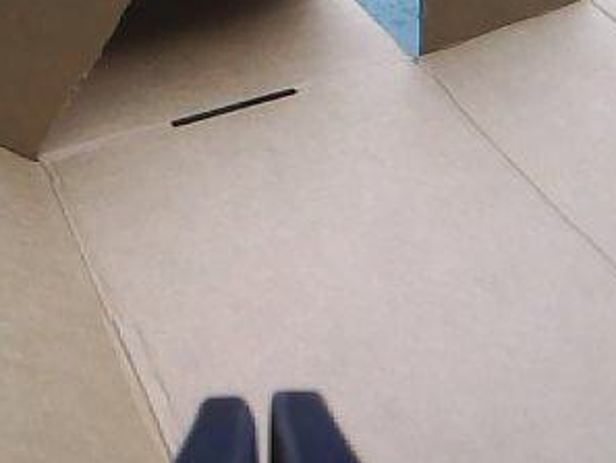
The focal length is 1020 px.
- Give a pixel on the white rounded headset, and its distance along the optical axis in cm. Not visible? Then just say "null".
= null
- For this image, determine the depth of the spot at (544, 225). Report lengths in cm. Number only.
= 40.3
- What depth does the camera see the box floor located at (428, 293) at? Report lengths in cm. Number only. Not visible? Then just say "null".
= 37.7
